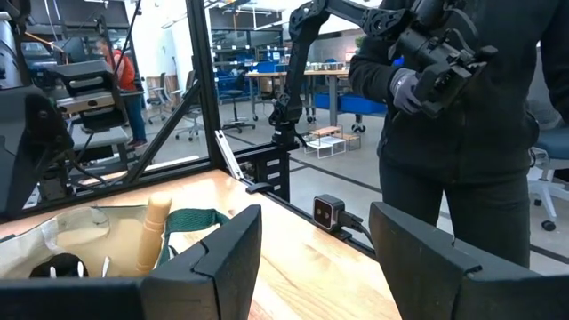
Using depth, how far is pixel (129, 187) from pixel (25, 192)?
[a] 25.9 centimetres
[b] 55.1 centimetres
[b] 55.1 centimetres
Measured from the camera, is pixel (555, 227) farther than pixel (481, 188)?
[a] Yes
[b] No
[a] Yes
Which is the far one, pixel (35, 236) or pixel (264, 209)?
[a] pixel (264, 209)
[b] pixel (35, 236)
[a] pixel (264, 209)
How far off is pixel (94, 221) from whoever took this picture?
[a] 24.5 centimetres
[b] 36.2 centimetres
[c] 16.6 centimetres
[a] 24.5 centimetres
